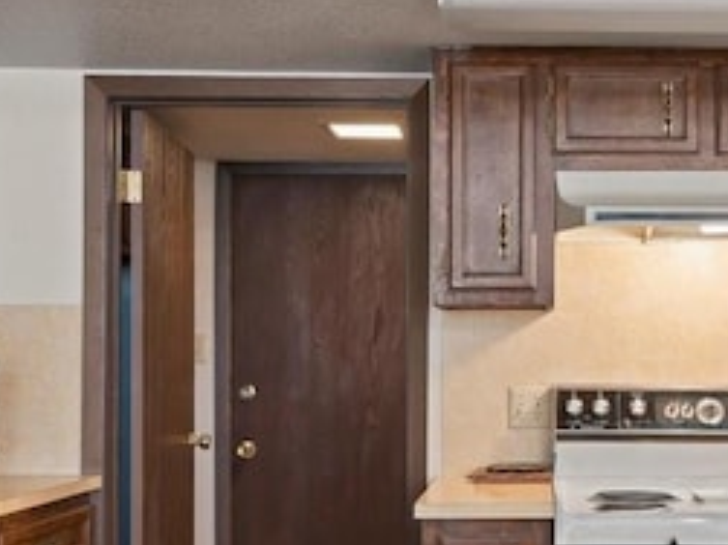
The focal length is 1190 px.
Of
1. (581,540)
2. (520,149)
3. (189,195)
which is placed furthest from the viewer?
(189,195)

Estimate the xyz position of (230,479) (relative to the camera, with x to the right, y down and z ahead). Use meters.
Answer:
(-0.52, 0.84, 4.93)

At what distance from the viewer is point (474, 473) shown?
3.24 m

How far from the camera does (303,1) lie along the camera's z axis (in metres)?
2.83

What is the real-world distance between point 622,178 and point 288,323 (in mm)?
2233

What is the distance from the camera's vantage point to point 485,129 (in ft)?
10.1

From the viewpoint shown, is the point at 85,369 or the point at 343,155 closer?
the point at 85,369

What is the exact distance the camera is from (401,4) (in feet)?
9.23

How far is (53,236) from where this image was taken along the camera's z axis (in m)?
3.58

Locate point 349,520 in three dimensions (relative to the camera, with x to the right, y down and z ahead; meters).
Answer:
(-0.05, 1.00, 4.84)

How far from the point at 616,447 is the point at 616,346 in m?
0.31

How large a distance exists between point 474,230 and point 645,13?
77 centimetres

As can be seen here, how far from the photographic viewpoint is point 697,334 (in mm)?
3310

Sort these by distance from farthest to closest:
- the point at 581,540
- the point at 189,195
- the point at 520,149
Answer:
the point at 189,195 > the point at 520,149 > the point at 581,540

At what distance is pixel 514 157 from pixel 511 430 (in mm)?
804

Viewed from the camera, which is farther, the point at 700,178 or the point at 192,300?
the point at 192,300

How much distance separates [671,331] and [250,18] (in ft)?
4.62

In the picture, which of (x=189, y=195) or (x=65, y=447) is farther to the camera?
(x=189, y=195)

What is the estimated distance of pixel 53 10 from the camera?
9.94 ft

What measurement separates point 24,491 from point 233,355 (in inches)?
75.5

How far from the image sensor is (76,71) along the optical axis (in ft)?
11.8

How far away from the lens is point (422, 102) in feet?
11.2

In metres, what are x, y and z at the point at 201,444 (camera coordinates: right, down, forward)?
(-0.62, 0.68, 4.82)
